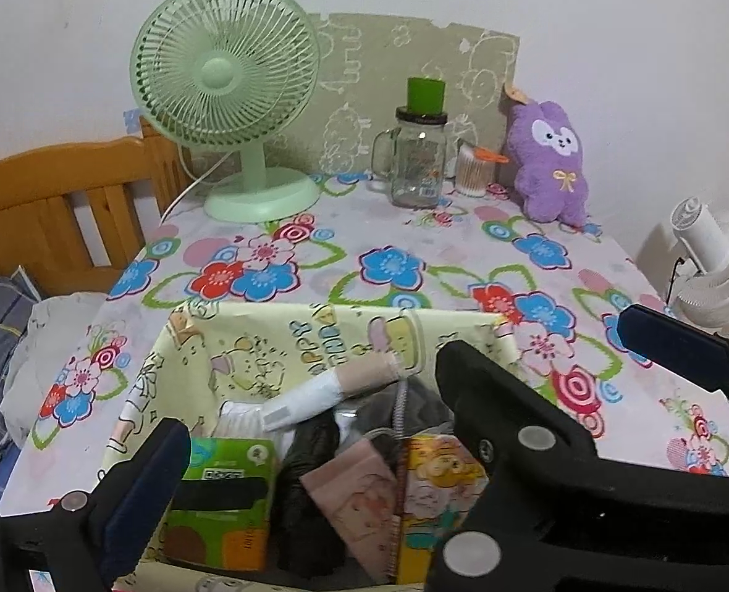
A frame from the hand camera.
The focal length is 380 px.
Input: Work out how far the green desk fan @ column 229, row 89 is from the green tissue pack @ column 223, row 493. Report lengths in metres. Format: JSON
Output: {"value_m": 0.37}
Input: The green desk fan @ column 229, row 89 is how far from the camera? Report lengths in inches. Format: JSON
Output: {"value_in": 13}
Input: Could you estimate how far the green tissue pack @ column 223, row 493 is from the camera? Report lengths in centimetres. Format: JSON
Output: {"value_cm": 16}
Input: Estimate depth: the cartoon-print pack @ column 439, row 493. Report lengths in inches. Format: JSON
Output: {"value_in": 6}
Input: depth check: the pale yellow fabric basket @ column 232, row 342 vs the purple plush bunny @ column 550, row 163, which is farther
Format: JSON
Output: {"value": "purple plush bunny"}
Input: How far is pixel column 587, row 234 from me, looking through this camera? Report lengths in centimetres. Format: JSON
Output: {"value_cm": 53}
